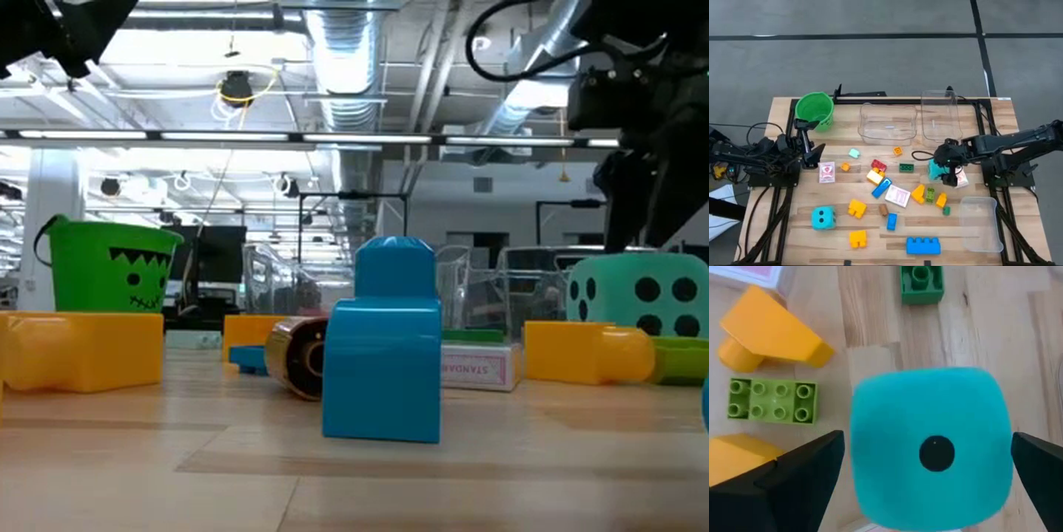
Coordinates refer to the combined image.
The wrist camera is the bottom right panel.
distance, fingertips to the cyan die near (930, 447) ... 0.5 cm.
